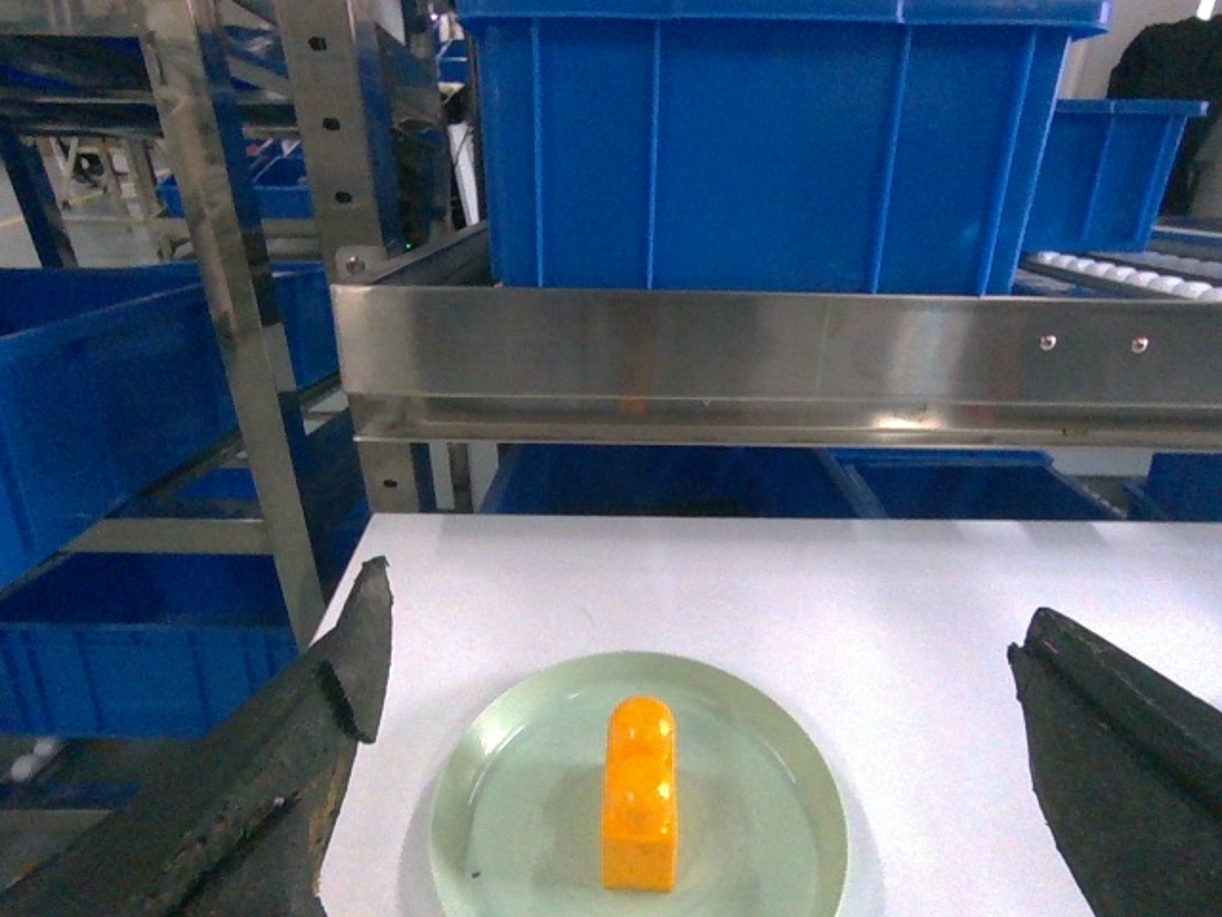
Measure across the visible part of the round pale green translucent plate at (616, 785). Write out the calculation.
Real size ≈ 18.3 cm
Endpoints: (438, 785), (835, 785)
Size in the image = 835 - 438 = 397 px
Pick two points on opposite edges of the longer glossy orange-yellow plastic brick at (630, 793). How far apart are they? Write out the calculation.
Real size ≈ 2.9 cm
Endpoints: (604, 793), (674, 793)
Size in the image = 674 - 604 = 70 px
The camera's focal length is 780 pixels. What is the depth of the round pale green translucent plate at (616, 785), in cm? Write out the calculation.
Distance = focal length · real size / size in the image = 780 · 18.3 / 397 = 36.0 cm
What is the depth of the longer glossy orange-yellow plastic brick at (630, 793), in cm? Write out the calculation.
Distance = focal length · real size / size in the image = 780 · 2.9 / 70 = 32.3 cm
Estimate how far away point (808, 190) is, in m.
0.447
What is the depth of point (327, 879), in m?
0.330
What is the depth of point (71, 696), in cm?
96.5
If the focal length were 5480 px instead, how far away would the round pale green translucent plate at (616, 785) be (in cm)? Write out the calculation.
Distance = focal length · real size / size in the image = 5480 · 18.3 / 397 = 252.6 cm
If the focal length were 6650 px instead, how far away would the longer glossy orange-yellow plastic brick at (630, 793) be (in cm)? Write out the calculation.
Distance = focal length · real size / size in the image = 6650 · 2.9 / 70 = 275.5 cm
